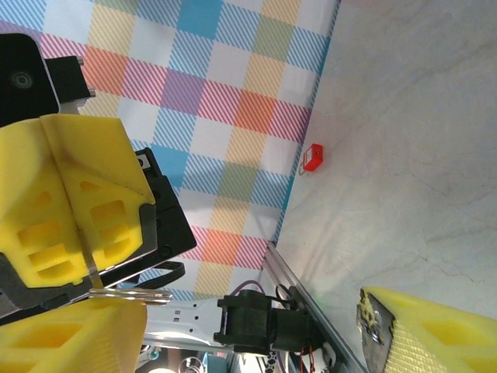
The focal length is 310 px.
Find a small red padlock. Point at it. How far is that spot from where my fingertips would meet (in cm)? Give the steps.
Where the fingertips would meet: pixel (249, 302), depth: about 9.3 cm
Small red padlock: pixel (313, 155), depth: about 58.6 cm
Ahead = object depth - fingertip depth = 58.6 - 9.3 = 49.3 cm
Right of the fingertips: about 13.0 cm
Down from the fingertips: about -9.6 cm
Distance = sqrt(ahead^2 + right^2 + down^2) = sqrt(49.3^2 + 13.0^2 + (-9.6)^2) = 51.9 cm
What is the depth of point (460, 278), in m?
0.265
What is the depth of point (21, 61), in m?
0.142
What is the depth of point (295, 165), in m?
0.777
